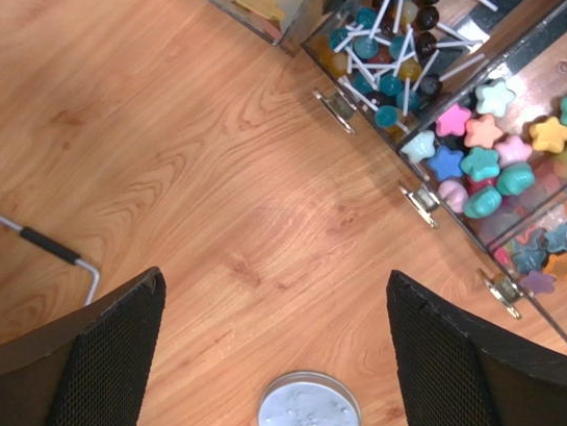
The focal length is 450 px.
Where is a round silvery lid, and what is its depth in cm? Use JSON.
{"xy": [308, 411], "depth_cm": 36.8}
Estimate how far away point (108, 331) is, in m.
0.098
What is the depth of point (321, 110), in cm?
31.6
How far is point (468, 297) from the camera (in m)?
0.334
